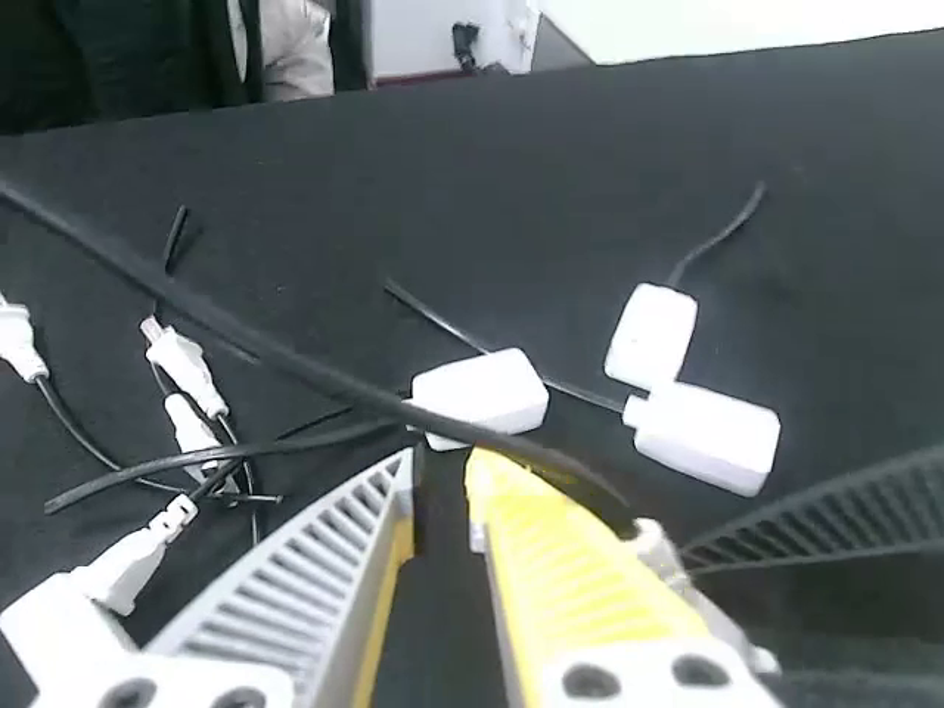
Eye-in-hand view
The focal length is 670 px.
If the image's left-right axis were kept as is, which side of the white adapter block located at (657,323) would the plug located at (179,354) be on: right or left?
A. left
B. right
A

Suppose a bug flipped the camera feed horizontally. Would the white adapter block located at (657,323) then show up to the right or left of the plug located at (179,354)?
A. right
B. left
B

